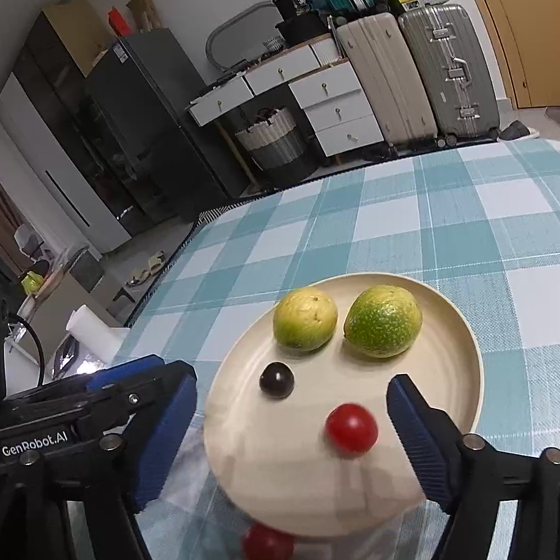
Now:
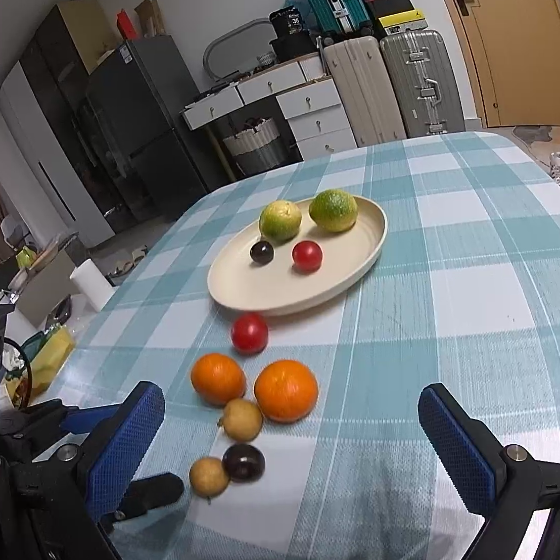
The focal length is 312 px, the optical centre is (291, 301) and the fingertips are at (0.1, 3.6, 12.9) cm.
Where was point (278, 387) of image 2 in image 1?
out of view
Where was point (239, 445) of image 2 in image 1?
out of view
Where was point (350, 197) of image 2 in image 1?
[408, 310]
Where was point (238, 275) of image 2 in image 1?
[245, 412]
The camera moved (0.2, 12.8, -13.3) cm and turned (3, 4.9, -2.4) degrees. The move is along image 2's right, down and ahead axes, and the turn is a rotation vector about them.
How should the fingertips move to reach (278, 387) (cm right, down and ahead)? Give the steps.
Same point in image 1: out of view, so can't triangulate
Estimated depth ≈ 19.3 cm
Right of the camera ≈ -0.8 cm
Down from the camera ≈ 5.5 cm
Offset = (right, down, depth) - fingertips = (-0.8, 5.5, 19.3) - (0.1, 3.6, 12.9) = (-0.9, 1.9, 6.4) cm
Is that point where the fingertips would close? no
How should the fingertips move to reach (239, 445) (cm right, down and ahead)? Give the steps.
Same point in image 1: out of view, so can't triangulate
Estimated depth ≈ 18.1 cm
Right of the camera ≈ -3.3 cm
Down from the camera ≈ 9.2 cm
Offset = (right, down, depth) - fingertips = (-3.3, 9.2, 18.1) - (0.1, 3.6, 12.9) = (-3.4, 5.6, 5.2) cm
Is that point where the fingertips would close? no
